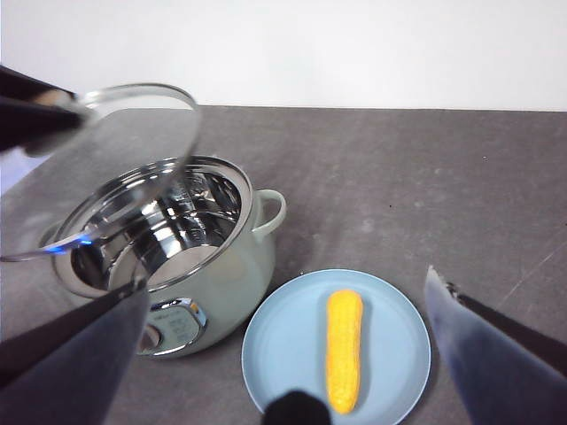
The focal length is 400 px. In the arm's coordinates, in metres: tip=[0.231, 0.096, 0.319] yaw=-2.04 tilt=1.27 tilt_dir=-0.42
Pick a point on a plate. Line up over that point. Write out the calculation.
Plate: at (284, 345)
Where the gripper would land: below the picture
Gap right in the picture ≈ -0.047 m
Gap up in the picture ≈ 0.170 m
Picture right, in the arm's axes = (cos(yaw), sin(yaw)) = (cos(-2.04), sin(-2.04)) = (-0.452, -0.892)
Picture up, in the arm's axes = (-sin(yaw), cos(yaw)) = (0.892, -0.452)
Move = gap right · picture right + gap up · picture up = -0.047 · (-0.452, -0.892) + 0.170 · (0.892, -0.452) = (0.173, -0.035) m
New position = tip + move = (0.231, 0.096) + (0.173, -0.035) = (0.404, 0.061) m
Length of the move = √(0.173² + (-0.035)²) = 0.177 m
Lined up before the move (within 0.02 m)? 0.177 ≥ 0.02, so no
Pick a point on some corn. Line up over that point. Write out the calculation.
Corn: at (345, 307)
Where the gripper would land: below the picture
Gap right in the picture ≈ 0.026 m
Gap up in the picture ≈ 0.188 m
Picture right, in the arm's axes = (cos(yaw), sin(yaw)) = (cos(-2.04), sin(-2.04)) = (-0.452, -0.892)
Picture up, in the arm's axes = (-sin(yaw), cos(yaw)) = (0.892, -0.452)
Move = gap right · picture right + gap up · picture up = 0.026 · (-0.452, -0.892) + 0.188 · (0.892, -0.452) = (0.156, -0.108) m
New position = tip + move = (0.231, 0.096) + (0.156, -0.108) = (0.387, -0.012) m
Length of the move = √(0.156² + (-0.108)²) = 0.190 m
Lined up before the move (within 0.02 m)? 0.190 ≥ 0.02, so no
